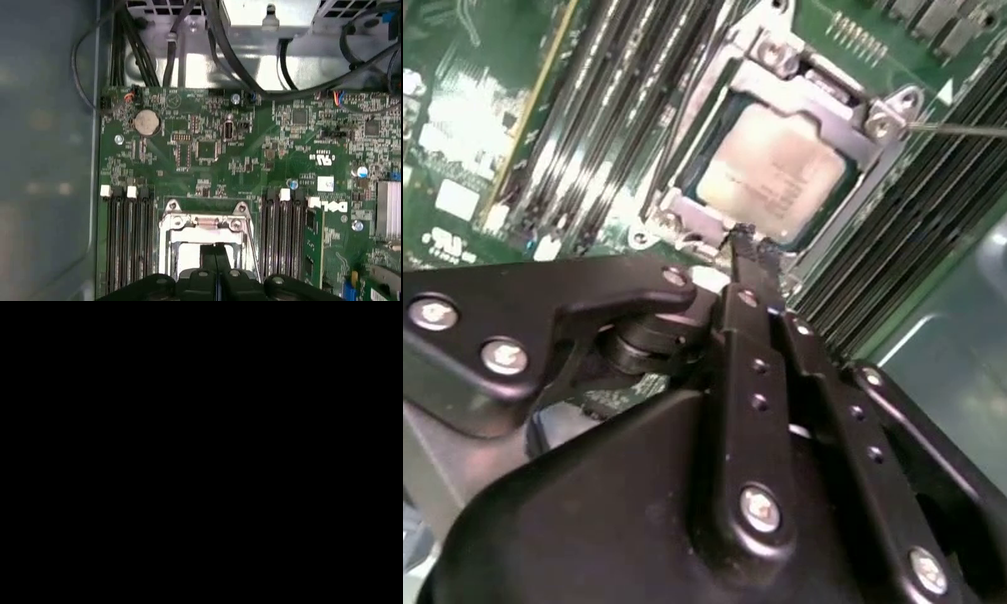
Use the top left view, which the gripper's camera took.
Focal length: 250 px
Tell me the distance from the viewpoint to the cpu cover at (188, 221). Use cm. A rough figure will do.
20

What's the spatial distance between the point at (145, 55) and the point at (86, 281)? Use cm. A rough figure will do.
19

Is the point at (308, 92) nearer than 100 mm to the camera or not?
nope

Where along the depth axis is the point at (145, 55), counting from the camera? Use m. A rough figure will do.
0.21

